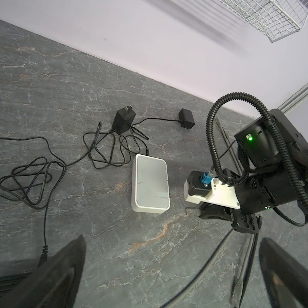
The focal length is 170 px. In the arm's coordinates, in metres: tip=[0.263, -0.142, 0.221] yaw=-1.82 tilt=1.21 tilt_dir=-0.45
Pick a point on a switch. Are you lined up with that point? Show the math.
Switch: at (150, 187)
Where the gripper would land, going straight down: (91, 284)
Error right in the picture ≈ 0.068 m
Error up in the picture ≈ 0.144 m
Picture right, in the arm's axes = (cos(yaw), sin(yaw)) = (cos(-1.82), sin(-1.82)) = (-0.247, -0.969)
Picture up, in the arm's axes = (-sin(yaw), cos(yaw)) = (0.969, -0.247)
Move = error right × picture right + error up × picture up = 0.068 × (-0.247, -0.969) + 0.144 × (0.969, -0.247) = (0.123, -0.101) m
Target = tip + move = (0.263, -0.142) + (0.123, -0.101) = (0.386, -0.243) m
Distance to move = √(0.123² + (-0.101)²) = 0.159 m
Lined up (within 0.02 m)? 0.159 ≥ 0.02, so no
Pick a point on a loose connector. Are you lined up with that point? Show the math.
Loose connector: at (236, 286)
Where the gripper would land, going straight down: (91, 284)
Error right in the picture ≈ 0.263 m
Error up in the picture ≈ 0.005 m
Picture right, in the arm's axes = (cos(yaw), sin(yaw)) = (cos(-1.82), sin(-1.82)) = (-0.247, -0.969)
Picture up, in the arm's axes = (-sin(yaw), cos(yaw)) = (0.969, -0.247)
Move = error right × picture right + error up × picture up = 0.263 × (-0.247, -0.969) + 0.005 × (0.969, -0.247) = (-0.060, -0.256) m
Target = tip + move = (0.263, -0.142) + (-0.060, -0.256) = (0.203, -0.398) m
Distance to move = √((-0.060)² + (-0.256)²) = 0.263 m
Lined up (within 0.02 m)? 0.263 ≥ 0.02, so no
